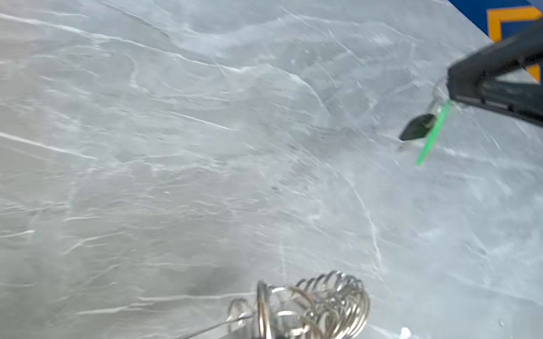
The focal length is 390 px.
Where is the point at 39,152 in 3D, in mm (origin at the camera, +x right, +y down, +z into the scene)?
(-188, -14, 316)

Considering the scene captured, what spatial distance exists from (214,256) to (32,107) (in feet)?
0.648

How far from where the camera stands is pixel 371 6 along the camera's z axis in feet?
1.853

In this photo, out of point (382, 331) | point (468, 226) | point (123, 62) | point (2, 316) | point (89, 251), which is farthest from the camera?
point (468, 226)

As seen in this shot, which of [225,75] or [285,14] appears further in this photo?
[285,14]

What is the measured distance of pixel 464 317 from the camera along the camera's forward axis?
0.359 metres

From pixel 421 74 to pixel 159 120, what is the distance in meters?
0.353

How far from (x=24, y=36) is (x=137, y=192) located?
19.0cm

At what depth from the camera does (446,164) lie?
0.448 metres

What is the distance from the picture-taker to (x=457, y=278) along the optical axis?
377mm

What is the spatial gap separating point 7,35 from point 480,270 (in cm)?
50.1

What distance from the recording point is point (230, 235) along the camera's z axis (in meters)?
0.330

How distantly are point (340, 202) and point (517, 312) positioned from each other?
19.1 cm

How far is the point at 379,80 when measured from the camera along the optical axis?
19.12 inches

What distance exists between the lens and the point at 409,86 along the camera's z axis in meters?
0.498

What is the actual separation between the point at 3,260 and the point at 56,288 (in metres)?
0.041

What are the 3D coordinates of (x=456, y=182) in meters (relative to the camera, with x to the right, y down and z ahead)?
(0.205, 0.012, 0.437)

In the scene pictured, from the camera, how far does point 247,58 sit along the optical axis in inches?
17.15

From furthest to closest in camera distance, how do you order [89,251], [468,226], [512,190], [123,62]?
[512,190], [468,226], [123,62], [89,251]

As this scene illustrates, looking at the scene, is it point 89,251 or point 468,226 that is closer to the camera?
point 89,251

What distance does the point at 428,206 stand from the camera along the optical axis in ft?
1.343

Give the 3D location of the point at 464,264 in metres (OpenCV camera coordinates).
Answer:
(0.187, 0.085, 0.387)

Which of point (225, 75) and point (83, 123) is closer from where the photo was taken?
point (83, 123)
